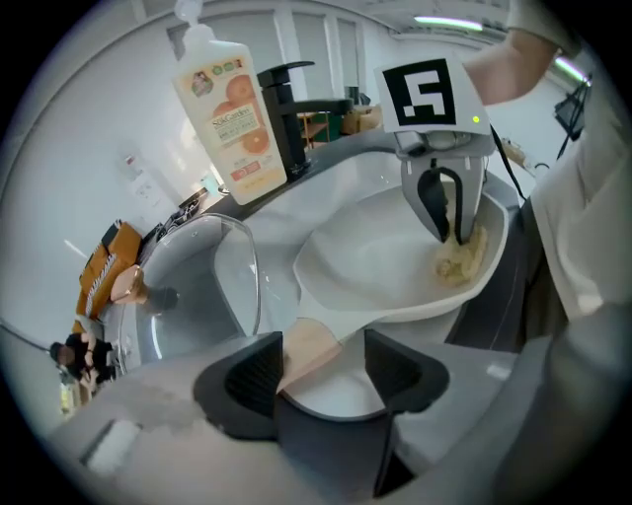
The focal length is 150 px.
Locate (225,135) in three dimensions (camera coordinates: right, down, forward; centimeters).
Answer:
(-11.8, -15.3, 13.7)

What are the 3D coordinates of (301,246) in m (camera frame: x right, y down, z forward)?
(-0.038, -0.023, 0.305)

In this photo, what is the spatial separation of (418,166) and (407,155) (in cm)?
2.4

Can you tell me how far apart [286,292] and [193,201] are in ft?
8.120

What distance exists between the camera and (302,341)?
4.31 inches

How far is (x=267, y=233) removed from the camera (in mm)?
256

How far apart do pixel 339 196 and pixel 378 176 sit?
0.369 ft

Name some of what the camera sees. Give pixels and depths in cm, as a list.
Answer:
- pan (385, 256): 27.3 cm
- sponge (459, 258): 13.2 cm

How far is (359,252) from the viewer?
0.305 m

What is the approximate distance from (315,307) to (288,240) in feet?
0.579

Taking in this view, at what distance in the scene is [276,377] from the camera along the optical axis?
0.075 meters

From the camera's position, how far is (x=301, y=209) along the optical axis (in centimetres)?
28.0

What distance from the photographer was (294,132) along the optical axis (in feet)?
0.681

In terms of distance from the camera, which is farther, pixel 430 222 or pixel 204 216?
pixel 204 216

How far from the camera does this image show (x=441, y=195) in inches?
6.23

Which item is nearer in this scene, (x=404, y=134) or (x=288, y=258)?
(x=404, y=134)

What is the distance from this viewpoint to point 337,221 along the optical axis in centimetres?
33.0

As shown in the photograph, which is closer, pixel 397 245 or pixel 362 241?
pixel 397 245
